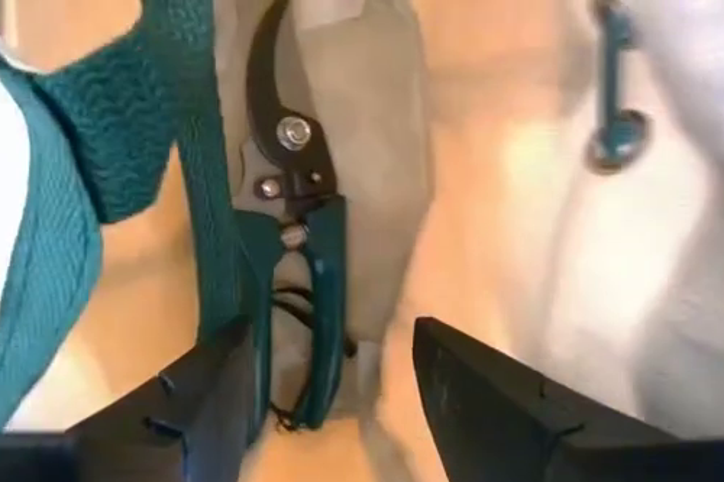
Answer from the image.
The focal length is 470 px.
The horizontal offset in the image from the tool tip to the green strap at <80, 188> is 5 centimeters to the left.
